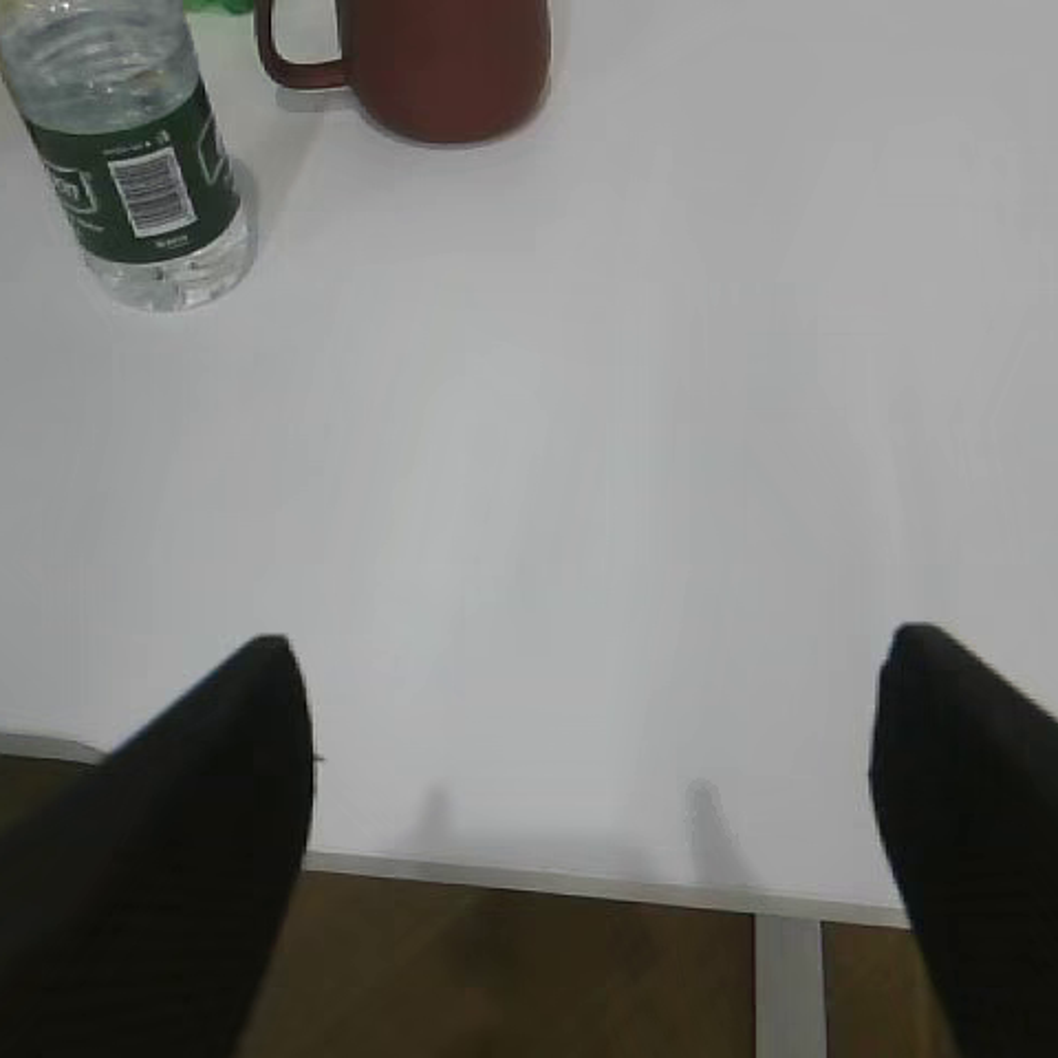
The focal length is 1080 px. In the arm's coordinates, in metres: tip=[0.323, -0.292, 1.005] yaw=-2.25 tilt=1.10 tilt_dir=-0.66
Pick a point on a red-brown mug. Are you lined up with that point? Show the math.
Red-brown mug: pixel (446, 71)
Going straight down, the gripper lands at: (619, 1010)
Offset right in the image ≈ -0.052 m
Offset up in the image ≈ 0.291 m
Image right, in the arm's axes = (cos(yaw), sin(yaw)) = (cos(-2.25), sin(-2.25)) = (-0.628, -0.778)
Image up, in the arm's axes = (-sin(yaw), cos(yaw)) = (0.778, -0.628)
Move = offset right * image right + offset up * image up = -0.052 * (-0.628, -0.778) + 0.291 * (0.778, -0.628) = (0.259, -0.142) m
New position = tip + move = (0.323, -0.292) + (0.259, -0.142) = (0.582, -0.434) m
Length of the move = sqrt(0.259^2 + (-0.142)^2) = 0.295 m
Lined up (within 0.02 m)? 0.295 >= 0.02, so no
